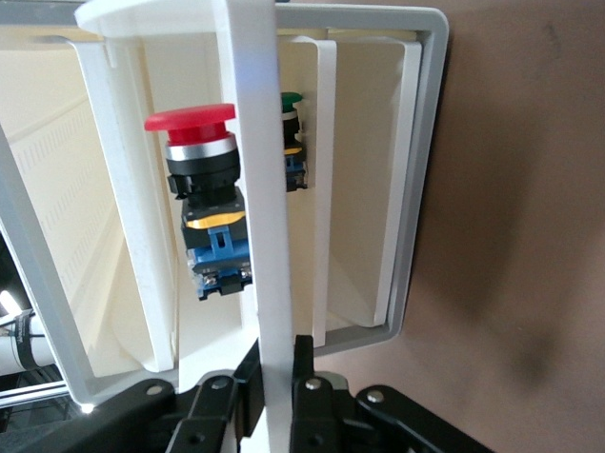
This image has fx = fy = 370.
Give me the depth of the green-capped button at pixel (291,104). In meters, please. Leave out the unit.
0.295
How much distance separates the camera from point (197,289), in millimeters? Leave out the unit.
152
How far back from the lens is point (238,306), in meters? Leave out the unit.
0.358
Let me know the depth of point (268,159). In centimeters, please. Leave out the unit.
10.7
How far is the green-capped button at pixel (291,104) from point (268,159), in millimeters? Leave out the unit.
203
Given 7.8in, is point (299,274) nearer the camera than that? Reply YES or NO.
NO
